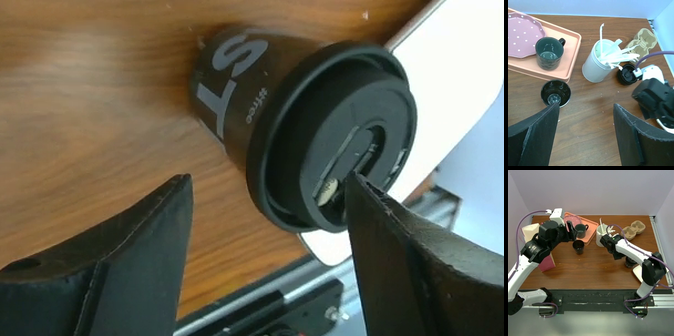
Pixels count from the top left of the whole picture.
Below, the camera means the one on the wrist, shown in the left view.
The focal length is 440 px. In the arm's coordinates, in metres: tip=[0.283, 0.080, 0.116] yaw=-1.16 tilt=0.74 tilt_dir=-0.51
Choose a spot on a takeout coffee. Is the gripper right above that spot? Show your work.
Takeout coffee: at (286, 119)
Going straight down, the gripper lands at: (147, 91)
Gap right in the picture ≈ 0.018 m
Gap up in the picture ≈ 0.014 m (measured parallel to the ground, though from here the point appears below the landing spot)
Picture right, in the arm's axes = (cos(yaw), sin(yaw)) = (cos(-1.16), sin(-1.16)) = (0.399, -0.917)
Picture up, in the arm's axes = (-sin(yaw), cos(yaw)) = (0.917, 0.399)
Move = gap right × picture right + gap up × picture up = 0.018 × (0.399, -0.917) + 0.014 × (0.917, 0.399) = (0.020, -0.011) m
Goal = tip + move = (0.283, 0.080) + (0.020, -0.011) = (0.303, 0.069) m
Distance to move = √(0.020² + (-0.011)²) = 0.023 m
Lined up (within 0.02 m)? 0.023 ≥ 0.02, so no
